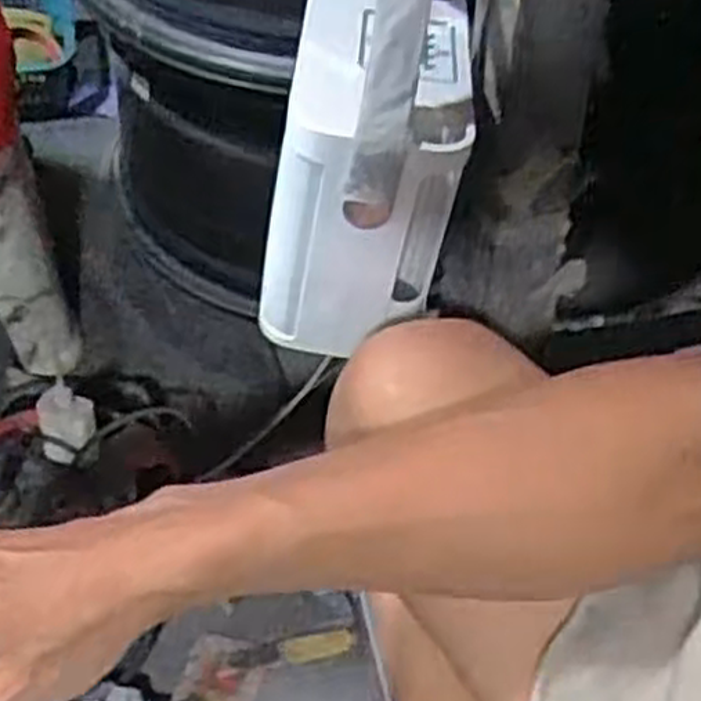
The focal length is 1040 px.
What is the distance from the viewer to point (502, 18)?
53.4cm

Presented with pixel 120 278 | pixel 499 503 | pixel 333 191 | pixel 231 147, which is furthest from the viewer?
pixel 120 278

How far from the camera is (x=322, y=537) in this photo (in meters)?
0.411

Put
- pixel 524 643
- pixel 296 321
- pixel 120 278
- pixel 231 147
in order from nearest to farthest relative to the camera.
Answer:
pixel 524 643
pixel 296 321
pixel 231 147
pixel 120 278

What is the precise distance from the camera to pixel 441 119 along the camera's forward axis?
0.537 m

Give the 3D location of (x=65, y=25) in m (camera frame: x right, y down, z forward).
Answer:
(-0.317, -0.361, 1.140)

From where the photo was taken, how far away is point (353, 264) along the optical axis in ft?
1.862

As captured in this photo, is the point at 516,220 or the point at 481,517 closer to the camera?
the point at 481,517

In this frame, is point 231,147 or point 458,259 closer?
point 458,259

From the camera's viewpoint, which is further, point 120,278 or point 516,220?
point 120,278

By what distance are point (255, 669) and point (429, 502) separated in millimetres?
426

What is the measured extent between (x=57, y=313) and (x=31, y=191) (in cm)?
11.0

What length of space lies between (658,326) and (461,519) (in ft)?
1.312

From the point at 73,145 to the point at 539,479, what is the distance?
861mm

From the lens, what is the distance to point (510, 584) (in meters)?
0.424

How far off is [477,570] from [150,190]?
26.56 inches

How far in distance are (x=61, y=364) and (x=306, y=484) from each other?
577 millimetres

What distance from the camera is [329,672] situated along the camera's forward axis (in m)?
0.787

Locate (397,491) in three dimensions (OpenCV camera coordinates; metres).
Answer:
(0.019, 0.056, 0.415)

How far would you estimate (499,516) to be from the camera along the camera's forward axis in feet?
1.335

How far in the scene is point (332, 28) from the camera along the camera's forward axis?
566mm

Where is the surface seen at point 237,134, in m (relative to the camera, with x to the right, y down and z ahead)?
(-0.094, -0.178, 0.852)

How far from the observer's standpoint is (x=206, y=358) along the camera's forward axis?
968 mm
